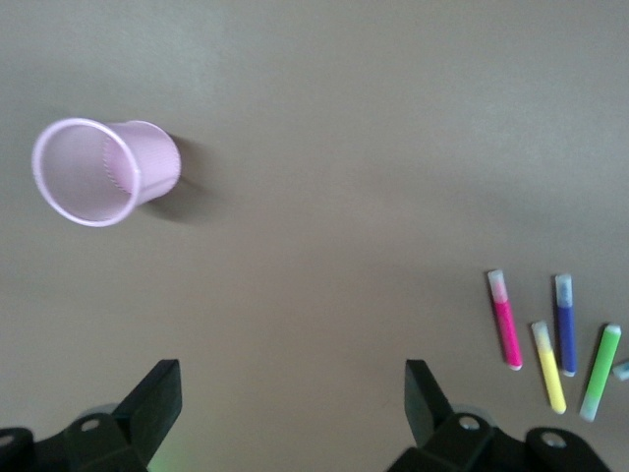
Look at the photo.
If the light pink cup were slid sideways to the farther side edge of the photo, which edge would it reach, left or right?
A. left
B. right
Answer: B.
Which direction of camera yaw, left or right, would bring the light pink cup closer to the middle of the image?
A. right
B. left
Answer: B.
